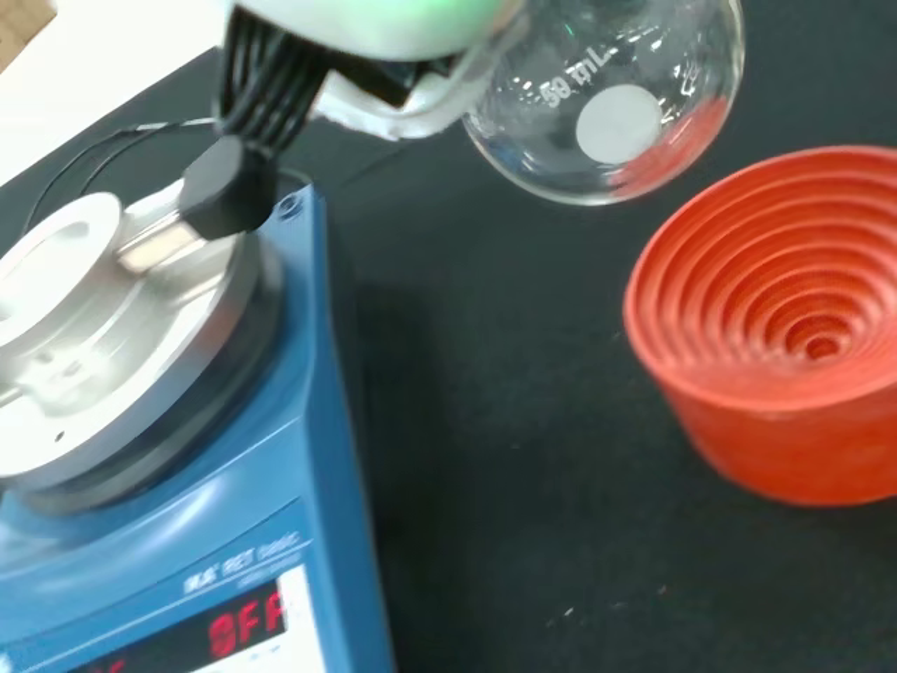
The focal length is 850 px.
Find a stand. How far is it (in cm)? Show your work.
Position in the image: (781, 323)
Edges: (759, 163), (759, 494)
Span in pixels = 494 - 163 = 331 px
Physical span ≈ 10.2 cm
Depth = focal length × physical span / span in pixels = 850 × 10.2 / 331 = 26.2 cm
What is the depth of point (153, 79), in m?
0.80
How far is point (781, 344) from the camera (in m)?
0.28
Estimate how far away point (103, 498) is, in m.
0.30
